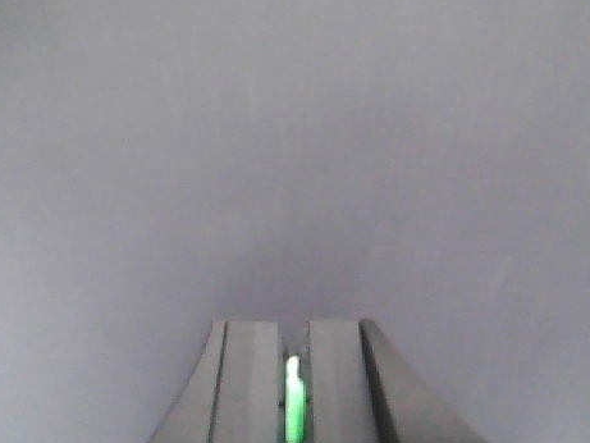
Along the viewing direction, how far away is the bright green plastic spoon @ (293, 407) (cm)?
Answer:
9.8 centimetres
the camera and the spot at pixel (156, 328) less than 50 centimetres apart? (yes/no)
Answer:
Yes
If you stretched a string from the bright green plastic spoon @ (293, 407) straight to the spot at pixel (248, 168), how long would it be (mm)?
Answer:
213 millimetres
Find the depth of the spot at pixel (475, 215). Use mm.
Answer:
293 millimetres
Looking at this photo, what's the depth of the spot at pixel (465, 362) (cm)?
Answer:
26.7 centimetres
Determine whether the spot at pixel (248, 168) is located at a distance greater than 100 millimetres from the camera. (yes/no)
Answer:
Yes
